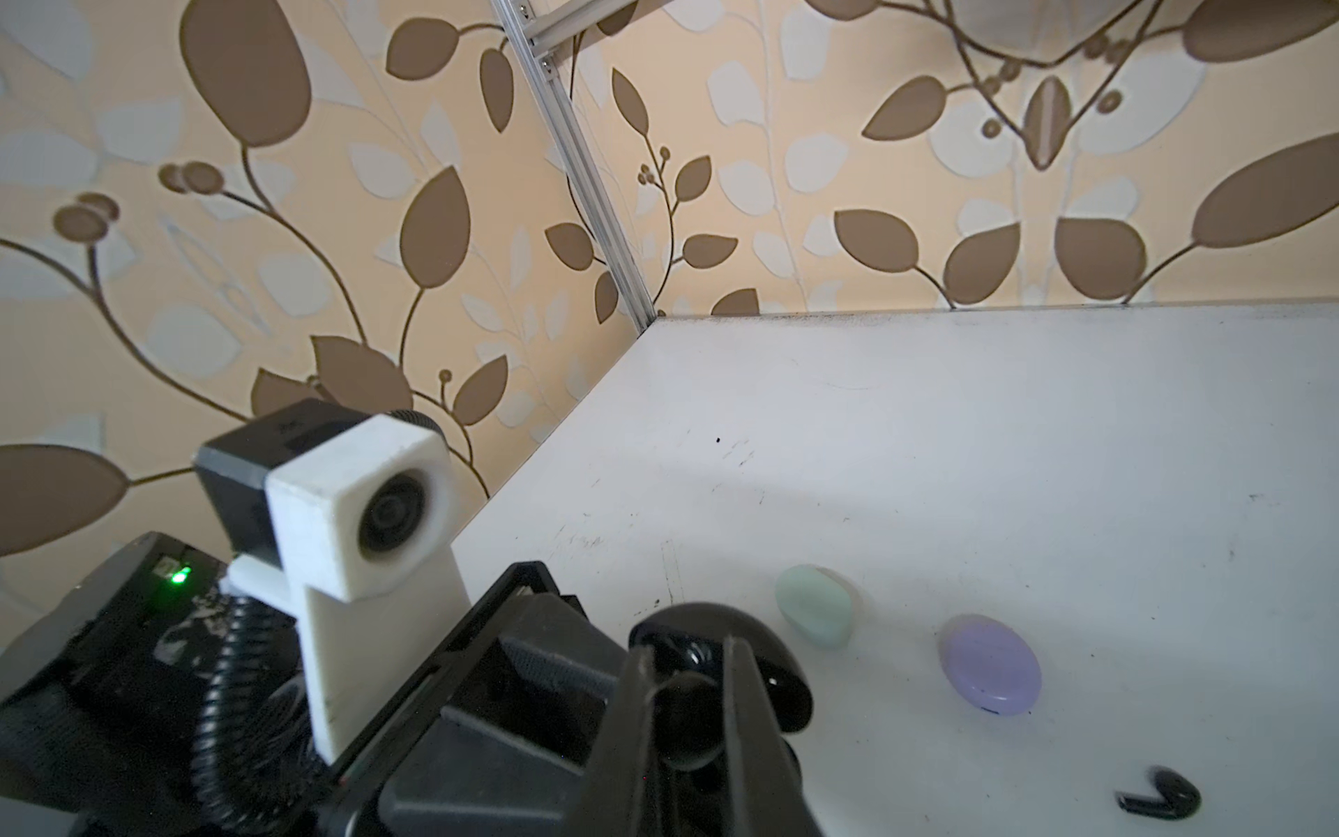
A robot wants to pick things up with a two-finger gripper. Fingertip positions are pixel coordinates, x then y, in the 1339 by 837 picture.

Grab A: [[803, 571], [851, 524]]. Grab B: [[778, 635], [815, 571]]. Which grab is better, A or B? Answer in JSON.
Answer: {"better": "B", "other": "misses"}

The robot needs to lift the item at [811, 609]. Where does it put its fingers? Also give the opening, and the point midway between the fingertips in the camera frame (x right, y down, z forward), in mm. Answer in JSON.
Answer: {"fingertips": [[764, 602], [872, 631]], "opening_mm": 81, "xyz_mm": [96, 147, 350]}

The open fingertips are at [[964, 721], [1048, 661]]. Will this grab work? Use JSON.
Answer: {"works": true}

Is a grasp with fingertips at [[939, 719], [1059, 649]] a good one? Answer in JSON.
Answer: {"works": true}

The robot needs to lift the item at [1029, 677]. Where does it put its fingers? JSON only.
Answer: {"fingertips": [[923, 652], [1064, 695]]}

